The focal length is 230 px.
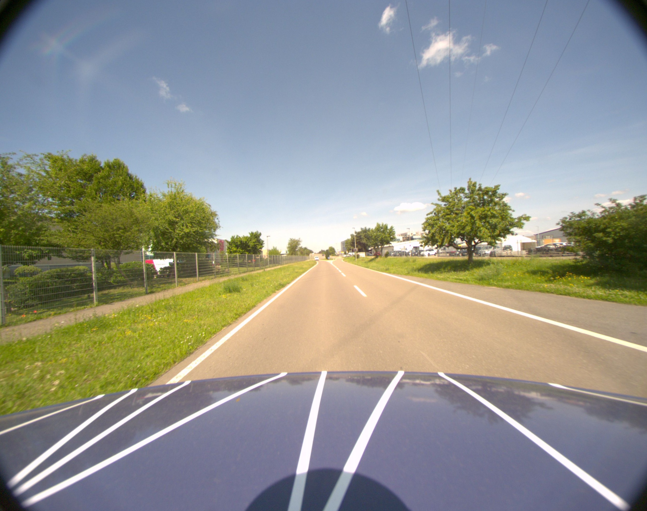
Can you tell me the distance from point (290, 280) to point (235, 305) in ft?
24.0

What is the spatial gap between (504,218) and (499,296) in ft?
24.2

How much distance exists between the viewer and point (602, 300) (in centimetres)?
687

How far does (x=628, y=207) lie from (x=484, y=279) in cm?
526

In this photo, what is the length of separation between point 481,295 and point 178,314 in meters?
10.5

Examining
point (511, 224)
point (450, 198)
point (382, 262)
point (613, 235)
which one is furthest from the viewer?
point (382, 262)

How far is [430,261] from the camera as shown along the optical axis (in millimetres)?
22512

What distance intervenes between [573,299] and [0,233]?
56.5 feet

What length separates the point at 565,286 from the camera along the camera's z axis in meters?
8.87

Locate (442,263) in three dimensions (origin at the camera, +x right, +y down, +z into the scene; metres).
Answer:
(9.39, 0.40, 18.12)

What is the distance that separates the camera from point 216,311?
7.01 meters

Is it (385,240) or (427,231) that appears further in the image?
(385,240)

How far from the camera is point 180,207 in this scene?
1641 cm

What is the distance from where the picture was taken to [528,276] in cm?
1070

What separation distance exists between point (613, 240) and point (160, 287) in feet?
69.1

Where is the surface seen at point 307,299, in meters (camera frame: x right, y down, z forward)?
(-0.65, 1.60, 8.71)

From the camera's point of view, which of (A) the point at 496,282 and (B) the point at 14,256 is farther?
(A) the point at 496,282

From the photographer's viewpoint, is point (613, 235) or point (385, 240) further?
point (385, 240)

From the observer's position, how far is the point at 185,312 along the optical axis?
7245 mm

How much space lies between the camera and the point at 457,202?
15.6 meters

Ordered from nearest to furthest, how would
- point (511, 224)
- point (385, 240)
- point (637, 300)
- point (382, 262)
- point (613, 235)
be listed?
point (637, 300) → point (613, 235) → point (511, 224) → point (382, 262) → point (385, 240)

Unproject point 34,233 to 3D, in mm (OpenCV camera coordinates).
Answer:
(-10003, -855, 7824)

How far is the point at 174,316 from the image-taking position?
22.3 feet
